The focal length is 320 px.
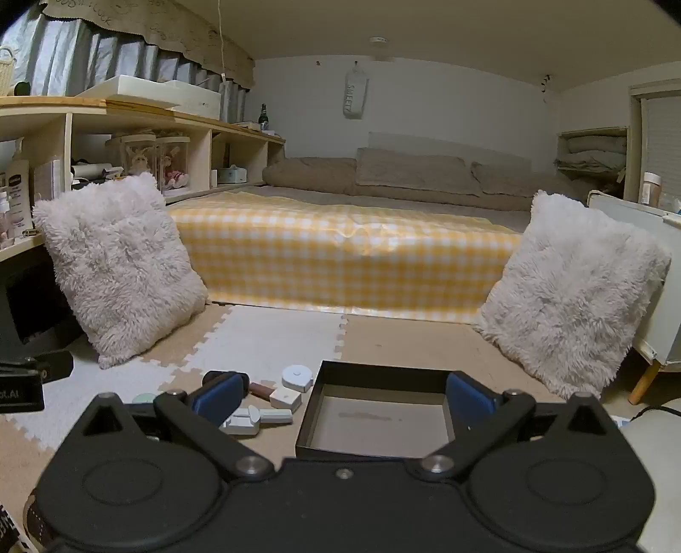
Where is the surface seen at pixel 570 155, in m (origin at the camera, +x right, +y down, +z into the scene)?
(1.515, -0.949, 1.610)

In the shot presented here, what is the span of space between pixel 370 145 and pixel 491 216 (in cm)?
91.2

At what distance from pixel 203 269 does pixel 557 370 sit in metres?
0.83

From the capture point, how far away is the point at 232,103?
167.2 cm

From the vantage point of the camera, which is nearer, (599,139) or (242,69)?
(599,139)

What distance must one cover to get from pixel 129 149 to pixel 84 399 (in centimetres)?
73.2

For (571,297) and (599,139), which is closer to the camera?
(571,297)

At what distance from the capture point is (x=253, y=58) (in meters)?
1.69

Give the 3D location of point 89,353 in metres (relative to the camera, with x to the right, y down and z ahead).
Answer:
(-0.550, 0.125, 0.499)

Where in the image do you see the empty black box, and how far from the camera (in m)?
[374, 419], 0.438 m

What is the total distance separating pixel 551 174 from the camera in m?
1.80

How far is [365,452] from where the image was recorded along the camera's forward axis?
37.5 cm

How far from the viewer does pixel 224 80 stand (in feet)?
4.80

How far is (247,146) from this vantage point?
63.99 inches

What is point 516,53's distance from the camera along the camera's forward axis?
1242 millimetres

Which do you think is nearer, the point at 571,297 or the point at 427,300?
the point at 571,297

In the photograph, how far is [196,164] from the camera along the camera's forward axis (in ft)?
3.41

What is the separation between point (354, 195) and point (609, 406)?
1.54 metres
